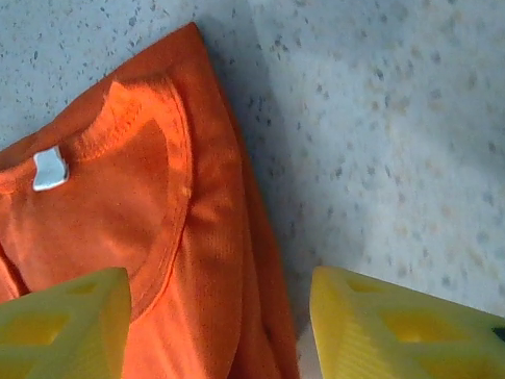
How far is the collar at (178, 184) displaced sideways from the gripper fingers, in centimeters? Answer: Close to 1.3 centimeters left.
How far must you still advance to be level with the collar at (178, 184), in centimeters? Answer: I'd say 4.5 centimeters.
